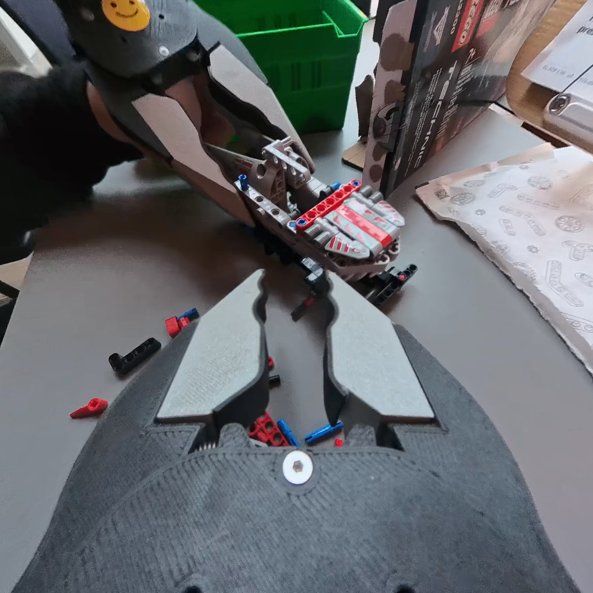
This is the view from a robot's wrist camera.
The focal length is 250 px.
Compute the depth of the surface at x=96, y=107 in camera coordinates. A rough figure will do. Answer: 0.20 m
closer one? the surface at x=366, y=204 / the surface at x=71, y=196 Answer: the surface at x=366, y=204
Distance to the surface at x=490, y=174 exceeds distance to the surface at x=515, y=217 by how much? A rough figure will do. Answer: 0.04 m
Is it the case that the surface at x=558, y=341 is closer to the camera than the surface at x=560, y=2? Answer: yes
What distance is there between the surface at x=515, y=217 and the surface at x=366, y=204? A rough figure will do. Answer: 0.15 m
